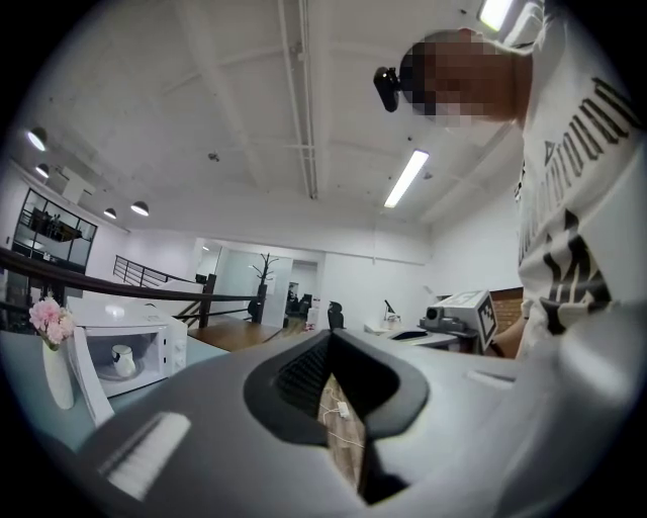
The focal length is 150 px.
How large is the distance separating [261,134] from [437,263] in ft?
14.989

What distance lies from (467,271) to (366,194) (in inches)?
105.92

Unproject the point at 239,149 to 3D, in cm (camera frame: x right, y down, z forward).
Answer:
(-165.8, -206.4, 232.9)

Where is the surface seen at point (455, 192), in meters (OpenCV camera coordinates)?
(2.521, -1.246, 2.300)

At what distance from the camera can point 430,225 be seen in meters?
3.553

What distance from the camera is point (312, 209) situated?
3600 millimetres

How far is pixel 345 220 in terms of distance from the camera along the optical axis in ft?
11.649

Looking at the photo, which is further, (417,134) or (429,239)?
(429,239)

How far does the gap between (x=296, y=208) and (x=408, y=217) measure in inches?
112.02

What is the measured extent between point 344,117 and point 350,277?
9.668 ft

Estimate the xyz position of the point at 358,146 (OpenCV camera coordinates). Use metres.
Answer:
(0.547, -1.851, 2.191)

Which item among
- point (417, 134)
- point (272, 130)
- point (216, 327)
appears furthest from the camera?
point (272, 130)

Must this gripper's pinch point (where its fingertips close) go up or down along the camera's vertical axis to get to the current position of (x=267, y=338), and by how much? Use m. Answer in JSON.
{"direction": "down", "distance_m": 0.786}

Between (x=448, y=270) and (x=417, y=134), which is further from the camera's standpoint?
(x=448, y=270)

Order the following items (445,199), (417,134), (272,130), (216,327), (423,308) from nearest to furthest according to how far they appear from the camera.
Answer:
(216,327) < (417,134) < (272,130) < (445,199) < (423,308)

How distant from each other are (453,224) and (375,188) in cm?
190.9

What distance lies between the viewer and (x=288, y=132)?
2114mm

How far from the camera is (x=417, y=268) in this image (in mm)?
3342

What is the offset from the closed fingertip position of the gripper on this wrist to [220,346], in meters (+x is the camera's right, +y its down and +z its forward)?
(-0.819, 0.643, 0.832)

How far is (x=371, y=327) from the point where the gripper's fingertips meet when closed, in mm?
3299

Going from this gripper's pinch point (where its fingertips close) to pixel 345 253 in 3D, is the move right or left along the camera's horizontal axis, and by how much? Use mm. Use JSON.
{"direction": "right", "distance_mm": 430}

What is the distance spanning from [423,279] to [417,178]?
229.0 centimetres

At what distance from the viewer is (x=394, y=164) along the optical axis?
2.379 meters

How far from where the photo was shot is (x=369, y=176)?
9.219 ft

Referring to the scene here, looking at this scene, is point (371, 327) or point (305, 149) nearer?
point (305, 149)

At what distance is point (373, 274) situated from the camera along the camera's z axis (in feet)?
10.884

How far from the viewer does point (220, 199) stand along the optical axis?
361.7 centimetres
